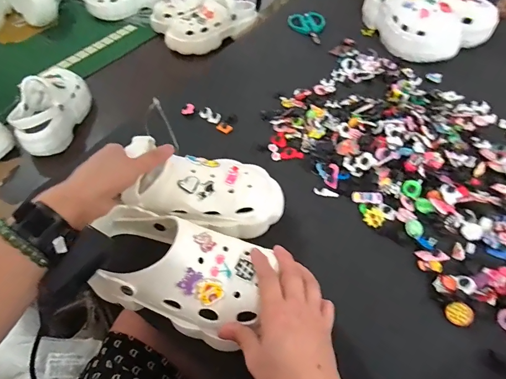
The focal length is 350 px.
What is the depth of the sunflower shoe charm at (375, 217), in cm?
50.0
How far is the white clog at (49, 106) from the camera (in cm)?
79.7
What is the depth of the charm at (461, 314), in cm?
41.1
